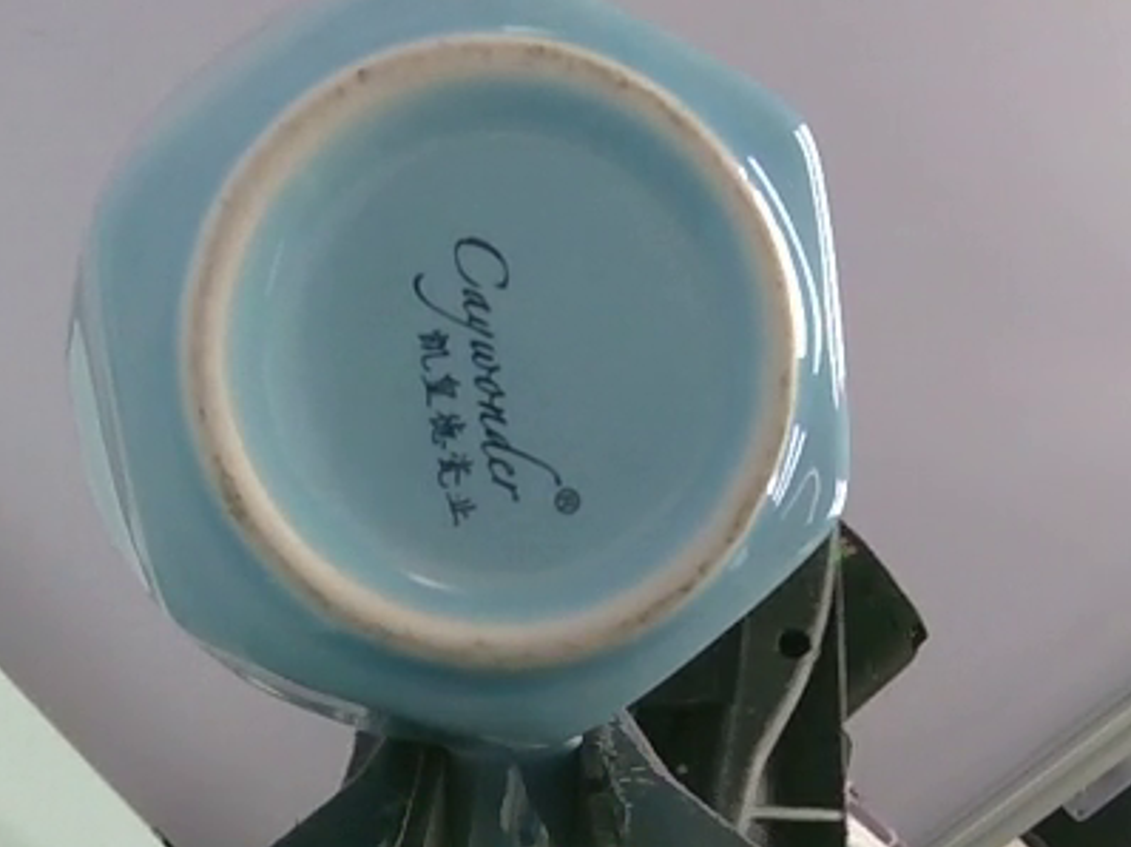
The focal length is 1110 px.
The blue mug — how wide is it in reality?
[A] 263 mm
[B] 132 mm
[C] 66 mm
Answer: C
